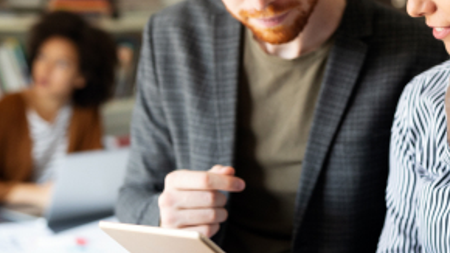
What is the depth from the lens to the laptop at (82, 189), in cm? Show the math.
Edge pixels: (50, 223), (128, 149)
Physical size across the view ~ 29.7 cm
Apparent size = sqrt((128 - 50)**2 + (223 - 149)**2) = 108 px
Focal length ~ 770 px
Distance from the camera = focal length * physical size / apparent size = 770 * 29.7 / 108 = 211.8 cm
